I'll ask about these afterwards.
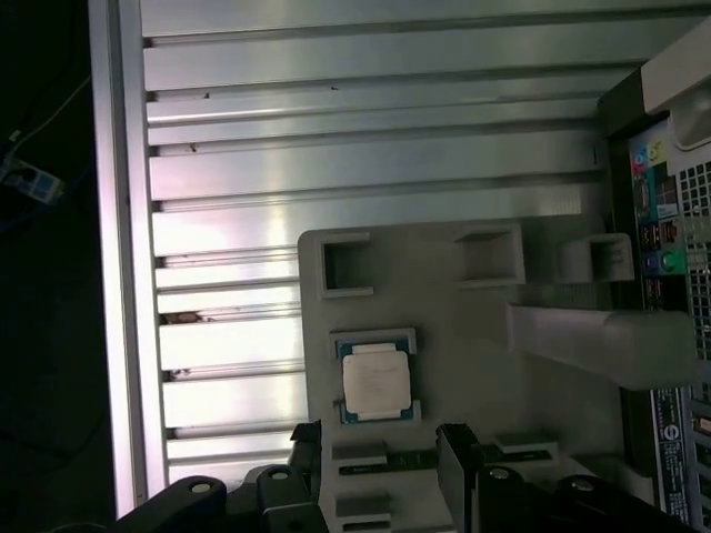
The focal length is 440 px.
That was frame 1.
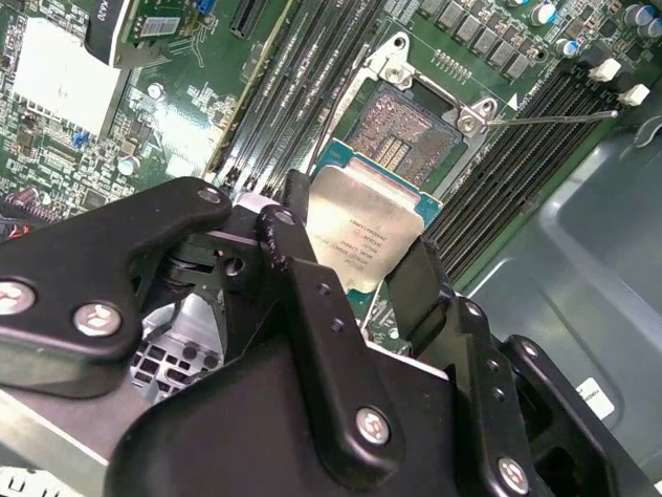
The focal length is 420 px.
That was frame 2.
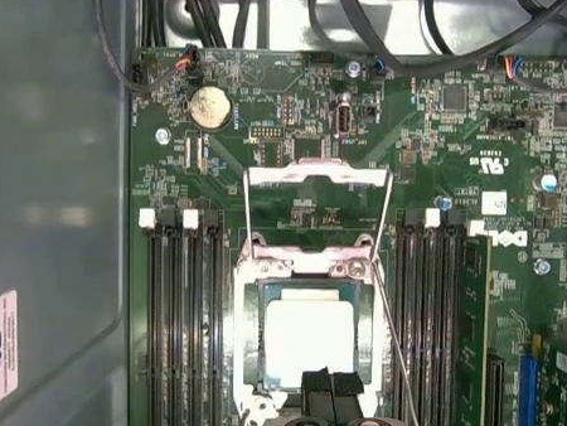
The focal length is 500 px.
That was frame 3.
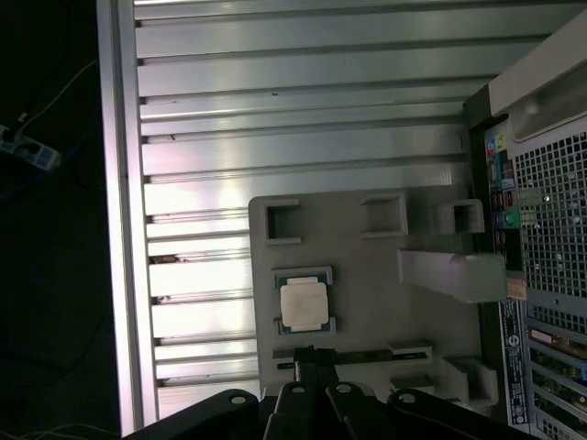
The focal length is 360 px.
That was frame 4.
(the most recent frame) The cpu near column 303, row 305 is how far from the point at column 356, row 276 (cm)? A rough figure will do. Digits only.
6
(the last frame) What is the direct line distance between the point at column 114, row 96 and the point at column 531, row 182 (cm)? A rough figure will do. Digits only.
38
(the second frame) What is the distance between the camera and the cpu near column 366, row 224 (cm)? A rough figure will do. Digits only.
14
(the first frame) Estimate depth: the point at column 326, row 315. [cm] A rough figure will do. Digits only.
30
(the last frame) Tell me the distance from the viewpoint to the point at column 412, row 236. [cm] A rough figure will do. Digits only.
35
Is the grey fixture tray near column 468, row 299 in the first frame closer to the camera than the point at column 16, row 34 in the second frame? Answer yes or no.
no
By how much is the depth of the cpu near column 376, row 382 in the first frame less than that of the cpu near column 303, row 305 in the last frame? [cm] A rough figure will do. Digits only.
5
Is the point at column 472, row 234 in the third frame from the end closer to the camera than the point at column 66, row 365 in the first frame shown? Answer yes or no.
yes
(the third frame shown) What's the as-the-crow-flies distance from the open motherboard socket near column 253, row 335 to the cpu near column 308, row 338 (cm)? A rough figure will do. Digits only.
3
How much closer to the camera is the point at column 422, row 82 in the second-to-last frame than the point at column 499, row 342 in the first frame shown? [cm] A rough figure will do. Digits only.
5
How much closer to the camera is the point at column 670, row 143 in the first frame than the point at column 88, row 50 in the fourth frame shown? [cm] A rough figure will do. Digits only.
90
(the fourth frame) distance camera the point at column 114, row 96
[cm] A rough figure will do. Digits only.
35
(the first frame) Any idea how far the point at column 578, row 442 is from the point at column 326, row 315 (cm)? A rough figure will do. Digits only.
20
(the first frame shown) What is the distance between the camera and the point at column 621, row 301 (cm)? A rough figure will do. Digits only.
30
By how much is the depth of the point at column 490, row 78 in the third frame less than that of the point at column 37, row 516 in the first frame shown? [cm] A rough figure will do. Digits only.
82
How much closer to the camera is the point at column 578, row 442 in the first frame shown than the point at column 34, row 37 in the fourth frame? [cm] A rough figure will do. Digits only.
86
